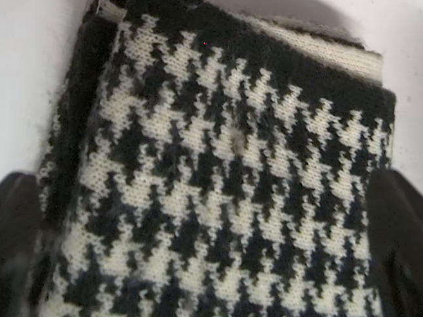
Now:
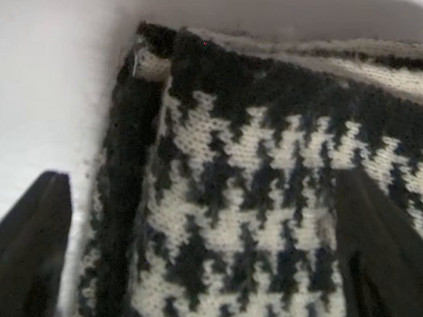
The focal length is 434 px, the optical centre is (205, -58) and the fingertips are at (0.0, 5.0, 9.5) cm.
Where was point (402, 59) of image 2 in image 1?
[308, 31]
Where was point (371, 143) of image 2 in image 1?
[279, 89]
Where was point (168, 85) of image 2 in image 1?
[123, 17]
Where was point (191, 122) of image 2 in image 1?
[138, 36]
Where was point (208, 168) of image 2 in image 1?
[149, 70]
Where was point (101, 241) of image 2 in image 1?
[57, 149]
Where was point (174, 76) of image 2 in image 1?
[128, 9]
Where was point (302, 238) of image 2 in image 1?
[219, 148]
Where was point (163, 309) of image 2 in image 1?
[105, 181]
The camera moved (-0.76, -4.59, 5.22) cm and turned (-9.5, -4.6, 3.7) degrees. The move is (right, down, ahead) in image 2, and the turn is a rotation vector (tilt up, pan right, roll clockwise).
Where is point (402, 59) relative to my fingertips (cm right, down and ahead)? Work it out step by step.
Match in image 1: (308, 31)
Lens distortion: small
Corrected for the turn = (308, 31) rotated by (9.5, 4.6, -3.7) degrees = (347, -49)
Parallax in y = -49 − 59 = -108 px
Pixels from centre = -49 − (-58) = 9 px
Depth = (focal length × move down − pixels from centre × move ahead) ÷ parallax = (434 × (-4.59) − 9 × 5.22) ÷ (-108) = (-1992.06 − 46.98) ÷ (-108) = -2039.04 ÷ (-108) = 18.9 cm
Right of the camera ≈ 8.6 cm
Down from the camera ≈ 4.8 cm
Offset = (right, down, depth) − fingertips = (8.6, 4.8, 18.9) − (0.0, 5.0, 9.5) = (8.6, -0.2, 9.4) cm
Between the fingers? no
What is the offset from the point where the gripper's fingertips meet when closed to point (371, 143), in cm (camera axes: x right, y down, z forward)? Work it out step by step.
Match in image 1: (279, 89)
Lens distortion: small
Corrected for the turn = (279, 89) rotated by (9.5, 4.6, -3.7) degrees = (319, 8)
Parallax in y = 8 − 143 = -135 px
Pixels from centre = 8 − (-58) = 66 px
Depth = (focal length × move down − pixels from centre × move ahead) ÷ parallax = (434 × (-4.59) − 66 × 5.22) ÷ (-135) = (-1992.06 − 344.52) ÷ (-135) = -2336.58 ÷ (-135) = 17.3 cm
Right of the camera ≈ 6.6 cm
Down from the camera ≈ 7.6 cm
Offset = (right, down, depth) − fingertips = (6.6, 7.6, 17.3) − (0.0, 5.0, 9.5) = (6.6, 2.6, 7.8) cm
Between the fingers? no
